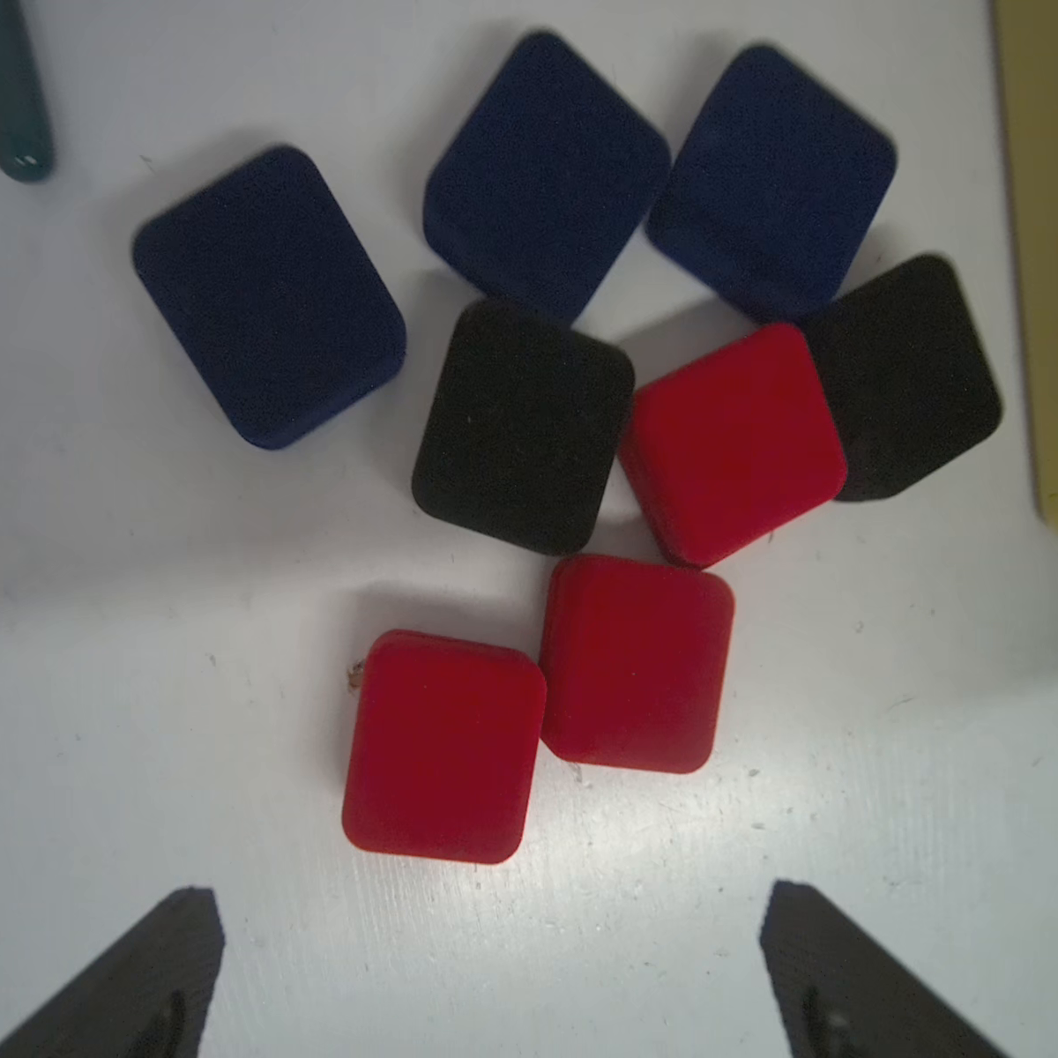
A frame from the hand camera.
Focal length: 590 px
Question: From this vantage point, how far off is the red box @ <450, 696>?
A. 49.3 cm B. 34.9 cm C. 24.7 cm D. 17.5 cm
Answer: D. 17.5 cm

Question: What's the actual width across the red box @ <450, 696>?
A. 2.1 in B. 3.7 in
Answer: A. 2.1 in

